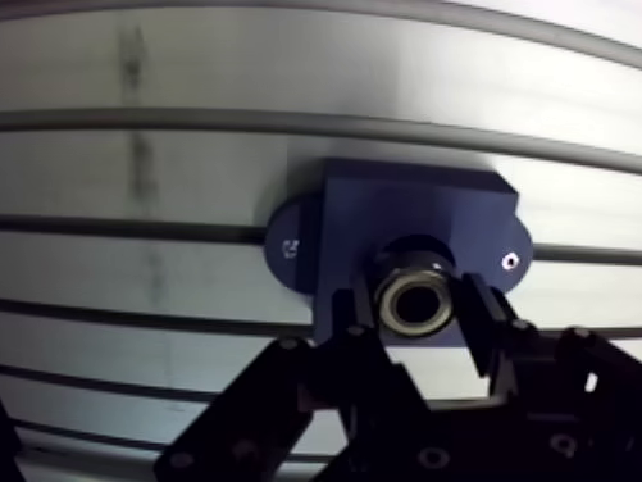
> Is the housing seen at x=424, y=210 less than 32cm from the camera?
yes
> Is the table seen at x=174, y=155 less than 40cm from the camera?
yes
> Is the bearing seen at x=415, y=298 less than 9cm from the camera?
no
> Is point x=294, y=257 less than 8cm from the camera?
no
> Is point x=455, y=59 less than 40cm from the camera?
yes
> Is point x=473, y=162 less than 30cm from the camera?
yes
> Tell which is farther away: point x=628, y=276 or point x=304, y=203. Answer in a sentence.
The farther one is point x=628, y=276.
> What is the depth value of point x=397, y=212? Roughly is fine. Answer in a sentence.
It's about 18cm away.
